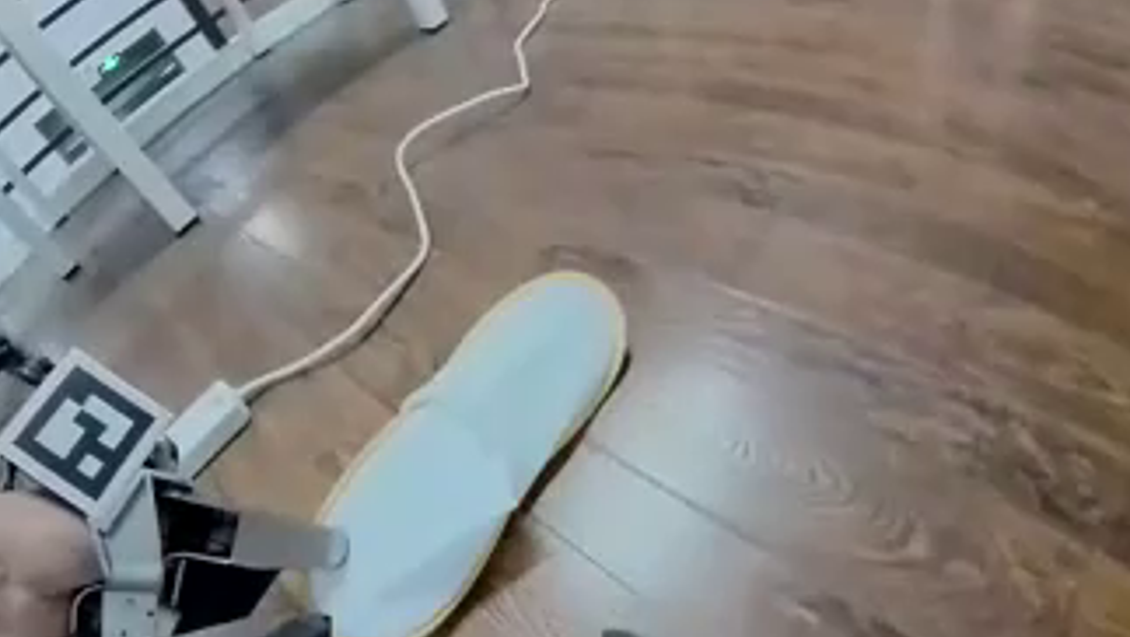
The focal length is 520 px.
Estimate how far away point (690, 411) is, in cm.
35.6
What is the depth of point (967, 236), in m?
0.340
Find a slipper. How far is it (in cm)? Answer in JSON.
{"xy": [456, 453], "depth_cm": 34.9}
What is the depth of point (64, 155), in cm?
148.9
